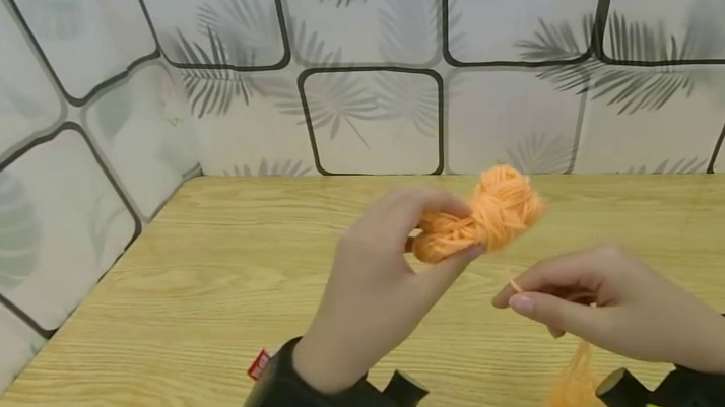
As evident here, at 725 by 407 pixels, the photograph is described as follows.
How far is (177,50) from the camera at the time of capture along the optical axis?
2.131 feet

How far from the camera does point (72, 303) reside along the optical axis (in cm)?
58.9

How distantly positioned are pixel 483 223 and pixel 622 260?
3.22 inches

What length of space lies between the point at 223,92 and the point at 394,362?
444 mm

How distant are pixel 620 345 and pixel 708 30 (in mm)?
512

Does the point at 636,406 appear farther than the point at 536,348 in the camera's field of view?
No

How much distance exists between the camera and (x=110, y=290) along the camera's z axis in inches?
24.00

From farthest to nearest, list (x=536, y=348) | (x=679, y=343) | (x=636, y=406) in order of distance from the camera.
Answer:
(x=536, y=348) > (x=636, y=406) > (x=679, y=343)

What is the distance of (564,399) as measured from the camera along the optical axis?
1.190ft

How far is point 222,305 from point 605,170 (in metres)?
0.55

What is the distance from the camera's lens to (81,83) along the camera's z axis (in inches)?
23.16

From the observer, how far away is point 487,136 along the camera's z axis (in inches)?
26.61

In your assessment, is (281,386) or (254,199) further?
(254,199)

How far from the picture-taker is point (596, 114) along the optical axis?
62.5 cm

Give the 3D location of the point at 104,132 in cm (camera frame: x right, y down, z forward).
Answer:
(-30.2, -9.5, 62.5)

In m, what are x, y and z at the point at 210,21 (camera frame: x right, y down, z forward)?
(-0.182, -0.247, 0.612)

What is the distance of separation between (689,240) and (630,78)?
0.24 meters

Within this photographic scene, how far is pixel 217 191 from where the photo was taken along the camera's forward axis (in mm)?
755

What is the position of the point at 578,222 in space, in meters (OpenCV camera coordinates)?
(0.281, 0.029, 0.605)

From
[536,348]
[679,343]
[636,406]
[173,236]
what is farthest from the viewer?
[173,236]

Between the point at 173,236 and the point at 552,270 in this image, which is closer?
the point at 552,270

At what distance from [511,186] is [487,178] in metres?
0.02

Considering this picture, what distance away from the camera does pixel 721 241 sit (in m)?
0.54
